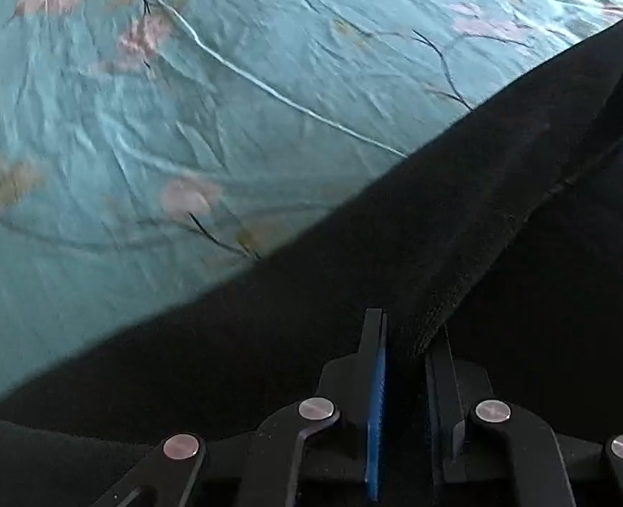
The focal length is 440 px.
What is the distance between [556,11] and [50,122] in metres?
0.390

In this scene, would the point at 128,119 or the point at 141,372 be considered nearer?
the point at 141,372

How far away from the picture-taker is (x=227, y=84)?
0.253 metres

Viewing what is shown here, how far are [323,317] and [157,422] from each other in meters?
0.081

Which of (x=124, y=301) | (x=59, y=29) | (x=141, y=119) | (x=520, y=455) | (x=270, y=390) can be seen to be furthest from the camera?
(x=59, y=29)

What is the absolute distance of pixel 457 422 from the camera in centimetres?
7.5

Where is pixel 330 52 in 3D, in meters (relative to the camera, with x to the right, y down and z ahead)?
(0.008, -0.125, 0.256)

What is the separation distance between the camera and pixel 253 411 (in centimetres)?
16.3

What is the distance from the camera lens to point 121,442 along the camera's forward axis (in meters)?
0.156

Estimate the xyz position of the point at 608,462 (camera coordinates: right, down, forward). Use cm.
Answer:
(4.7, 3.8, 5.6)

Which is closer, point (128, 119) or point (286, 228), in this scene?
point (286, 228)

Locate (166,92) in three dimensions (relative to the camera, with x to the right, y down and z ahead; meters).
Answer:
(-0.095, -0.097, 0.256)

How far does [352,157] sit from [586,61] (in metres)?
0.140

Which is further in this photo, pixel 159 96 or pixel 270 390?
pixel 159 96

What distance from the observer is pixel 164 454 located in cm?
7.2

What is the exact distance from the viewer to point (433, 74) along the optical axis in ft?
0.799

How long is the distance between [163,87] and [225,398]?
194 millimetres

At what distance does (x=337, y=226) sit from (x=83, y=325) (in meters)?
0.138

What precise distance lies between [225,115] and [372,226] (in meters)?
0.122

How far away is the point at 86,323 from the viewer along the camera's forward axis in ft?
0.658

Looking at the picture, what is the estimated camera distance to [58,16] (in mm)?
292

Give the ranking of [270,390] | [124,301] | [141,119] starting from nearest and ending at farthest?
[270,390] → [124,301] → [141,119]

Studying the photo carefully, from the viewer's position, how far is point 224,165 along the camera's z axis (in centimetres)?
23.3
